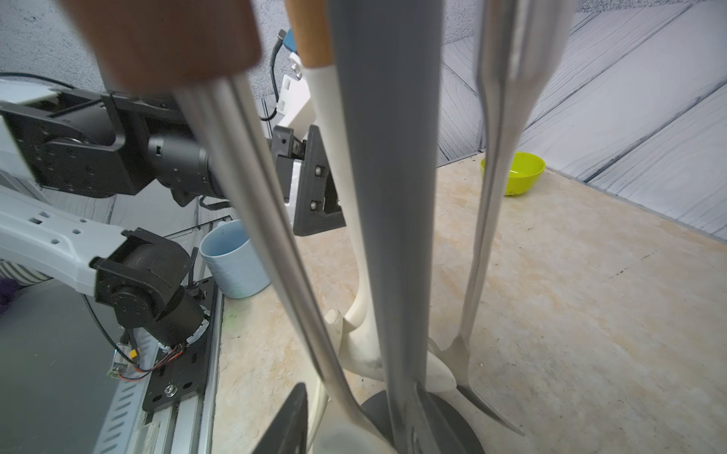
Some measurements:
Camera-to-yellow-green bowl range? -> 20.1 in.
